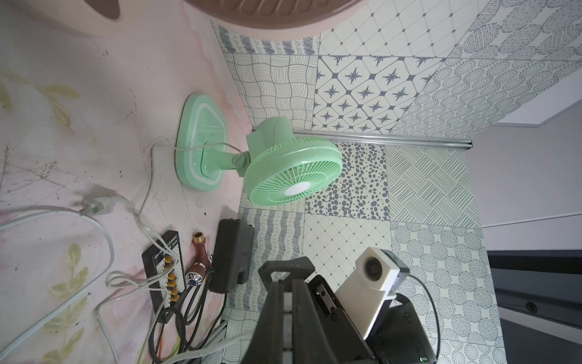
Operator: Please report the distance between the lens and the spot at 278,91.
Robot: 28.4 in.
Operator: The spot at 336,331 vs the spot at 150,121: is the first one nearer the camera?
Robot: Yep.
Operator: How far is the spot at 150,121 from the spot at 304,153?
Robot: 9.9 in.
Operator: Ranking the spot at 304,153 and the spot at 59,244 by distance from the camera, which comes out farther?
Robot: The spot at 304,153.
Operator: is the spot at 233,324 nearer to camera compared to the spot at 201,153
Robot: Nope.
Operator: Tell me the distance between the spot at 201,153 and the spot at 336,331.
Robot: 15.3 in.
